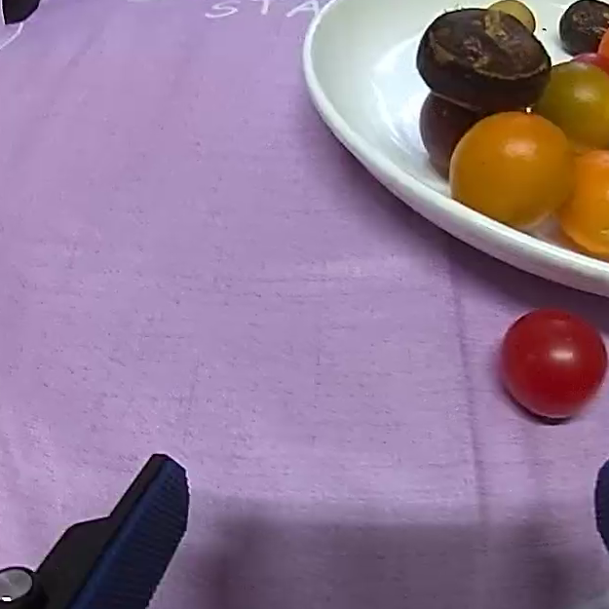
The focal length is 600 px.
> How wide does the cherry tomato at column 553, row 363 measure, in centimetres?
about 3.1 centimetres
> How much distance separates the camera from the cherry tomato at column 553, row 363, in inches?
about 6.0 inches
